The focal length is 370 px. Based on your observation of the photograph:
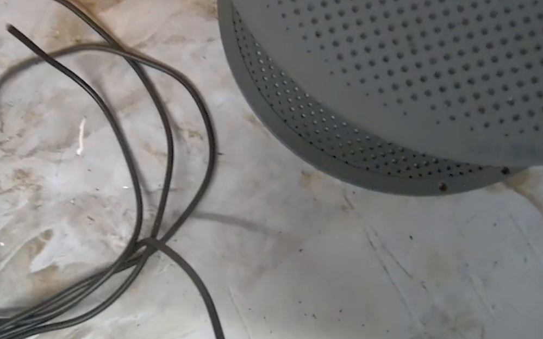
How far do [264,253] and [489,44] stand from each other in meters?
0.114

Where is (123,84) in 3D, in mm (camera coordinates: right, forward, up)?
(-79, 187, 42)

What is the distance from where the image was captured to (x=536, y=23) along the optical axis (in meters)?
0.133

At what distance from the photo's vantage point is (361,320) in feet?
0.574

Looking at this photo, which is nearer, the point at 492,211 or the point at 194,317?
the point at 194,317

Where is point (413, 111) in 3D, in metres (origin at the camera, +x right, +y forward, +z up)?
(0.043, 0.124, 0.017)

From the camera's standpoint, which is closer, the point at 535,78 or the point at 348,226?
the point at 535,78

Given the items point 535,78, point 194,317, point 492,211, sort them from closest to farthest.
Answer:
point 535,78 < point 194,317 < point 492,211

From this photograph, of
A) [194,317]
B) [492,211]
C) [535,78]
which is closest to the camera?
[535,78]

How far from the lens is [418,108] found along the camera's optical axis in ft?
0.408

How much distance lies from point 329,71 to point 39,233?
0.506 feet

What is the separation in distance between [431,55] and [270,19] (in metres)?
0.052

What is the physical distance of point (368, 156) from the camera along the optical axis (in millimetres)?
187

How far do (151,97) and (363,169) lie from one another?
11.2 centimetres

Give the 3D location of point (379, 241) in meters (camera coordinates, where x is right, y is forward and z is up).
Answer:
(0.049, 0.183, -0.033)

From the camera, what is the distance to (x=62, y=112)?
18.2 cm

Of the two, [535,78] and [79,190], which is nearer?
[535,78]

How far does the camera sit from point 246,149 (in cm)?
18.6

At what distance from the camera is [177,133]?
185 millimetres

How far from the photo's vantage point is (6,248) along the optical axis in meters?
0.166

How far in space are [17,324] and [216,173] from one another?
12.0 centimetres

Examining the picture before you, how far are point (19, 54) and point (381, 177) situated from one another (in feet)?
0.652

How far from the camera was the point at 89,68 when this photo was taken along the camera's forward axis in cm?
18.8
